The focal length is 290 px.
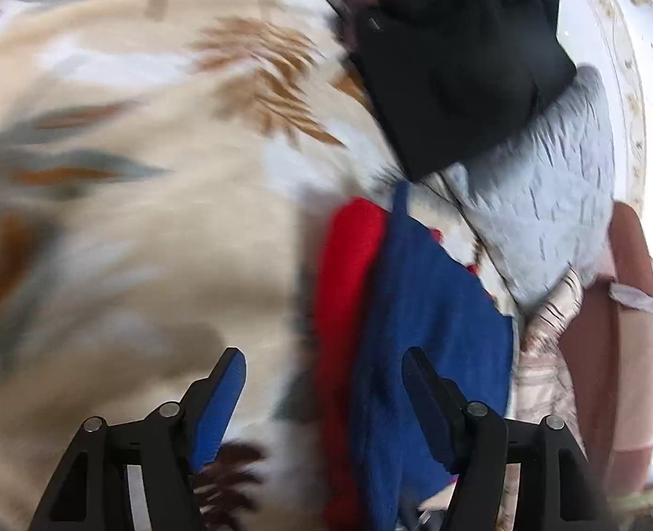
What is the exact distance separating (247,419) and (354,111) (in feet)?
0.840

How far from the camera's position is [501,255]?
1.368 feet

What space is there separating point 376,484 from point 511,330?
1.284ft

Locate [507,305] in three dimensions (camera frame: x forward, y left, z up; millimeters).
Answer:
(509, -378, -80)

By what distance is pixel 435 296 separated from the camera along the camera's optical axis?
0.208 meters

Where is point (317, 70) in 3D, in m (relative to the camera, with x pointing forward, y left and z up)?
(0.210, 0.008, 0.172)

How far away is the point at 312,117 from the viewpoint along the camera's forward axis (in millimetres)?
196

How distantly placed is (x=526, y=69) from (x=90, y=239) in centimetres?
40.2

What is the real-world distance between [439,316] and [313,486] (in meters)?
0.150

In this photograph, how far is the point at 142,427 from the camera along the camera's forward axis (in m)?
0.059

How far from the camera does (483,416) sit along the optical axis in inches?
2.60

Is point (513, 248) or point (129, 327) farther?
point (513, 248)

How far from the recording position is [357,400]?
4.92 inches

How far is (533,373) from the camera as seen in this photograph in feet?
1.613

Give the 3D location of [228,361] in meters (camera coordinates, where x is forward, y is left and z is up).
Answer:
(0.098, 0.036, -0.035)

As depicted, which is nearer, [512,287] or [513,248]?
[513,248]

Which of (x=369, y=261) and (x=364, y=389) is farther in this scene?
(x=369, y=261)

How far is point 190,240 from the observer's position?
0.117m

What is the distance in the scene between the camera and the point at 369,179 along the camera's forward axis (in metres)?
0.230

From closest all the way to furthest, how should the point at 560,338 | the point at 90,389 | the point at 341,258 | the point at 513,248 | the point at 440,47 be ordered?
the point at 90,389 → the point at 341,258 → the point at 440,47 → the point at 513,248 → the point at 560,338

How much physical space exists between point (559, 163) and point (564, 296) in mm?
373

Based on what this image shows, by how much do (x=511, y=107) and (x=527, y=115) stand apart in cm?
4.1

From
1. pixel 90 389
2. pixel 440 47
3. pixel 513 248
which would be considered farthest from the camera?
pixel 513 248
